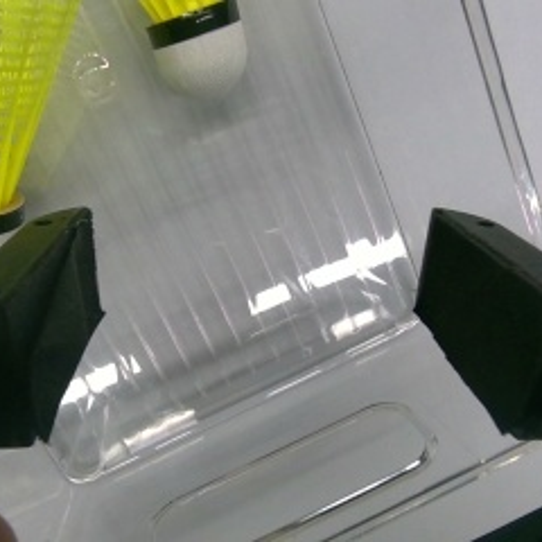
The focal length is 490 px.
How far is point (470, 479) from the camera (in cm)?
21.3
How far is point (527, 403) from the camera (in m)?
0.08
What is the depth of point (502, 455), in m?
0.21
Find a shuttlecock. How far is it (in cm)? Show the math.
Position in the image: (195, 32)
Edges: (154, 49), (247, 49)
Span in pixels = 247 - 154 = 93 px
Physical span ≈ 2.6 cm
Distance from the camera = focal length * physical span / span in pixels = 490 * 2.6 / 93 = 13.7 cm
